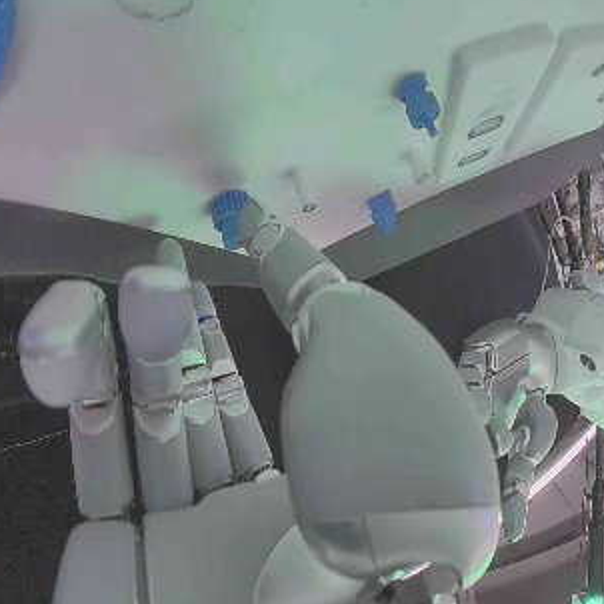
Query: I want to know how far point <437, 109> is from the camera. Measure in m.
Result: That's 0.101 meters.
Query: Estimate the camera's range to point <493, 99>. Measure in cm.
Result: Around 10.9 centimeters.
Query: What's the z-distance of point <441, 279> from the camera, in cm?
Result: I'd estimate 66.9 centimeters.
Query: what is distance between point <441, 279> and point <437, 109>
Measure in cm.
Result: 64.7 centimeters or so.
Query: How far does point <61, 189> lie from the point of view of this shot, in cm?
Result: Depth: 7.8 centimeters.
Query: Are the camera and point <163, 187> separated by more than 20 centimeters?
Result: No.
